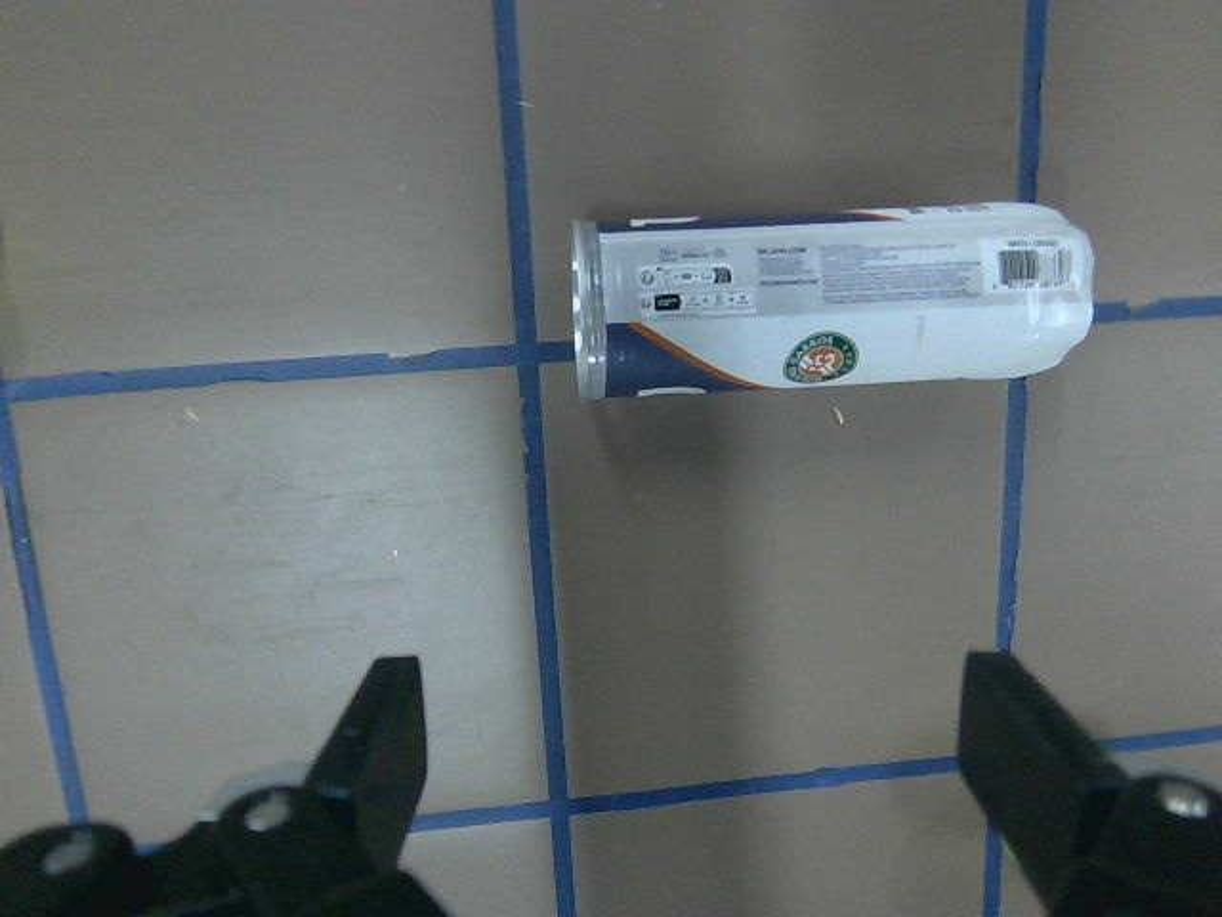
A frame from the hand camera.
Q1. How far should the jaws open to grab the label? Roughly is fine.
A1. Close to 2 cm.

